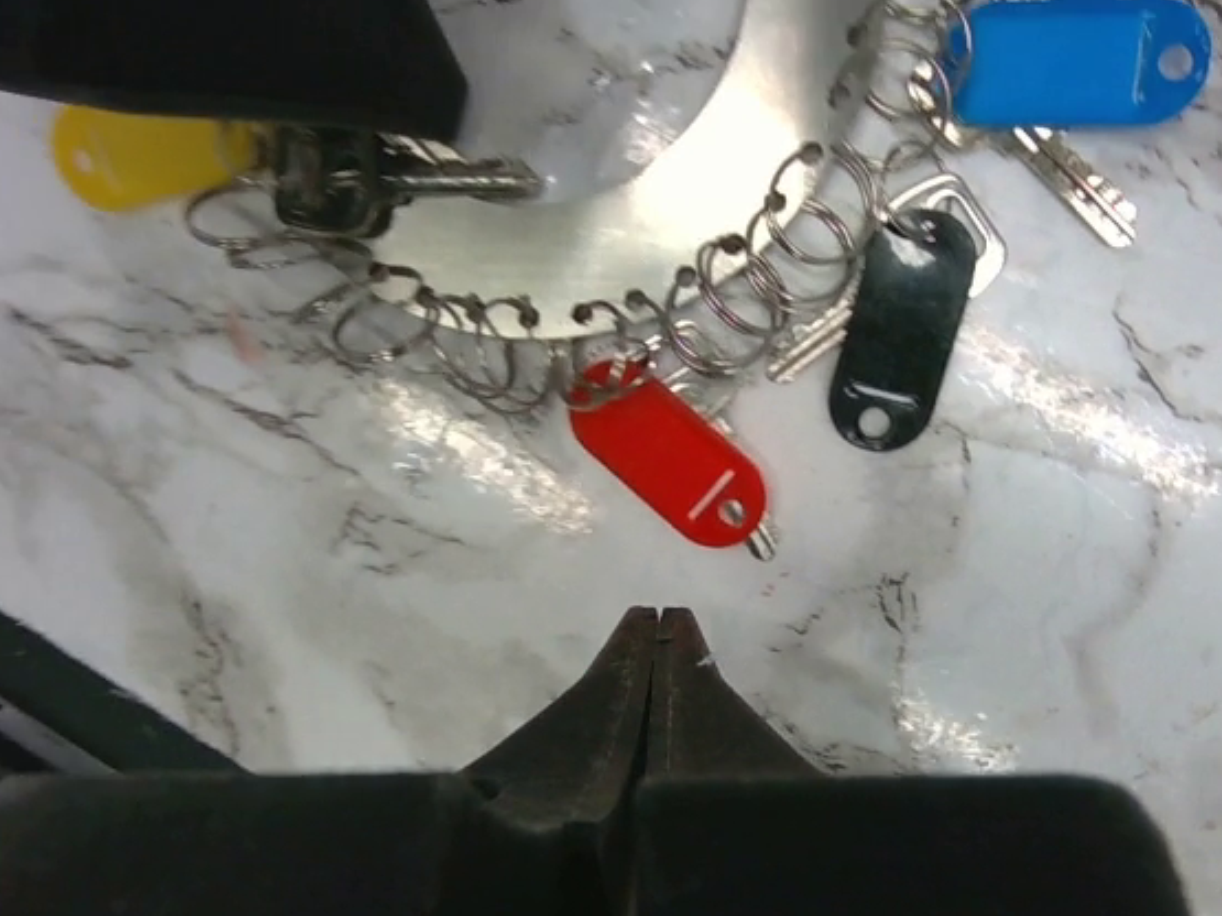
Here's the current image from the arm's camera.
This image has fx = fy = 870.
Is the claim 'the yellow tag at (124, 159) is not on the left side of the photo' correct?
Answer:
No
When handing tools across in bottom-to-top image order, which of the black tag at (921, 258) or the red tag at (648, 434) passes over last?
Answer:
The black tag
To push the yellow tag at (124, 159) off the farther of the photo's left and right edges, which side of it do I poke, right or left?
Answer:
Left
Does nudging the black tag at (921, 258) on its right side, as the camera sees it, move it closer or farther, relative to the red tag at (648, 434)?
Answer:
Closer
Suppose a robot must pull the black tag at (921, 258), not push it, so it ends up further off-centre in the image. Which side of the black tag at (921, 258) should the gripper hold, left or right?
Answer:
Right
